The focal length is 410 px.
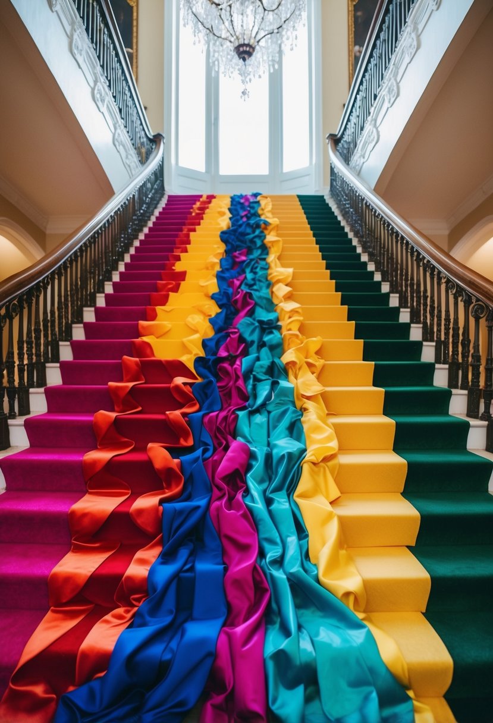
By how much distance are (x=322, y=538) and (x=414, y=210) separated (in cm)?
574

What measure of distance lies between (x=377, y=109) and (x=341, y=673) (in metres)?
5.72

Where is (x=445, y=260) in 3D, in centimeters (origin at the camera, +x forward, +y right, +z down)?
(286, 138, -70)

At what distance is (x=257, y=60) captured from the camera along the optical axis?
18.5 ft

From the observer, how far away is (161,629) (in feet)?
4.88

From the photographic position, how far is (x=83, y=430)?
2.45 m

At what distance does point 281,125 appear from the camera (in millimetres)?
9297

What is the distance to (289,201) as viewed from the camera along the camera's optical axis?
6.69 m

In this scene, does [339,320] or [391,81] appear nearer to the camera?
[339,320]

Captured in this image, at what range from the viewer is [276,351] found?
2.99 meters

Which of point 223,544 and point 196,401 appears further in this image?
point 196,401

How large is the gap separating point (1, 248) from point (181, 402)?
18.4ft

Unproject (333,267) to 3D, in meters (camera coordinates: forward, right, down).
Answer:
(4.48, 0.94, -1.02)

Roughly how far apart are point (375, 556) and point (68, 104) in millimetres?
4516

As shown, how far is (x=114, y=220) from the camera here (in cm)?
462

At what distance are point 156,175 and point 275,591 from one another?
6902mm

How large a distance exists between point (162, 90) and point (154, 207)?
3.82 meters

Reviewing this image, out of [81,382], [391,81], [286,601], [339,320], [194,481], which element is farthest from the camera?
[391,81]

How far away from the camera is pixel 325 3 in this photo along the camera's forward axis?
873 cm

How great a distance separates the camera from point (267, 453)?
7.04ft

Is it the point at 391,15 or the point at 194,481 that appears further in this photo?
the point at 391,15

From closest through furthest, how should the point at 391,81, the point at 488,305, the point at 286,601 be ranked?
the point at 286,601 → the point at 488,305 → the point at 391,81

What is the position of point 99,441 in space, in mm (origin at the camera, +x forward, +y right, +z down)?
(2363, -840, 458)
